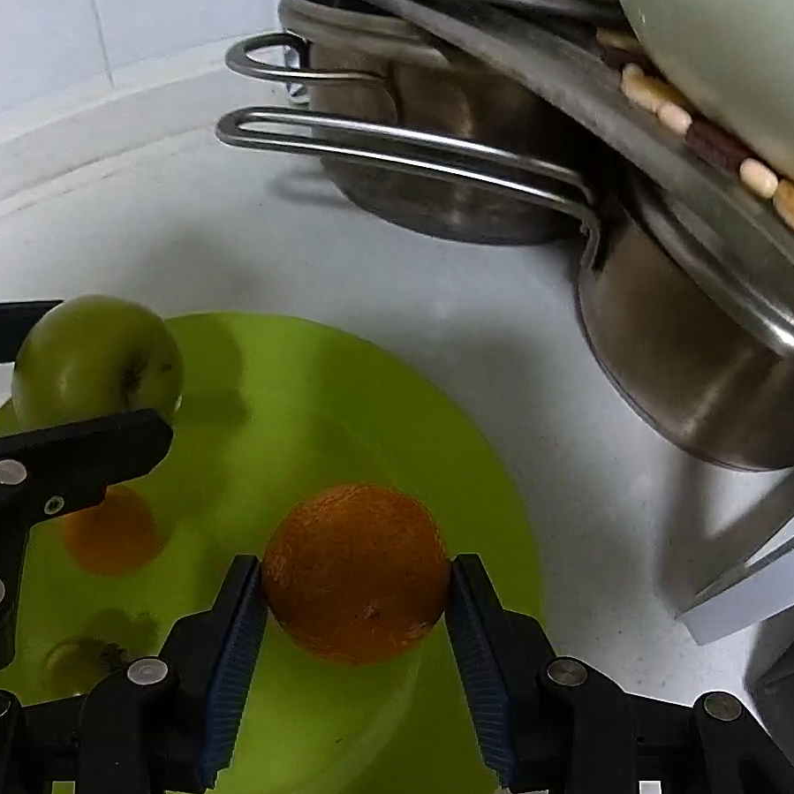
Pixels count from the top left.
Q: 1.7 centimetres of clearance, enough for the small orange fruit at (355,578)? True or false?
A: false
